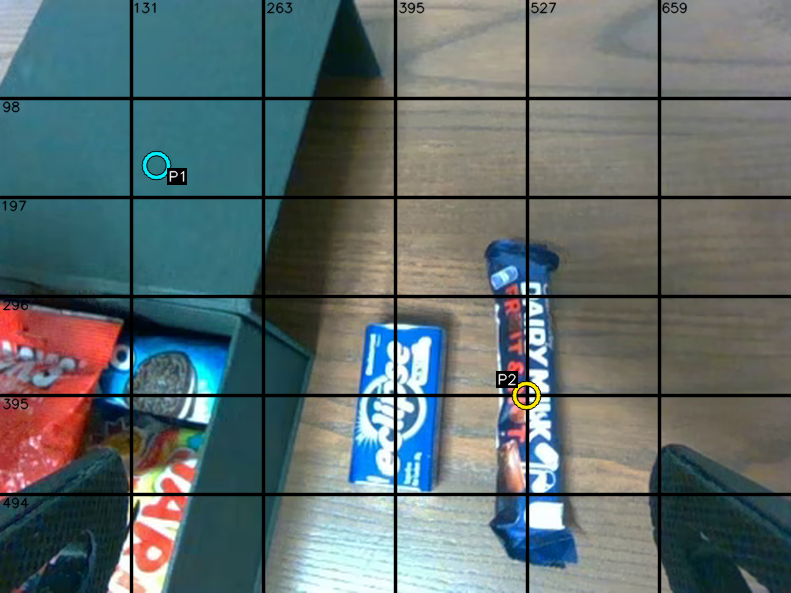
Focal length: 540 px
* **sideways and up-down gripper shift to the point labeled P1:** left by 11.1 centimetres, up by 2.0 centimetres
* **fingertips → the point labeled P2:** 15.8 centimetres
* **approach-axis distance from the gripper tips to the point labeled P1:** 18.9 centimetres
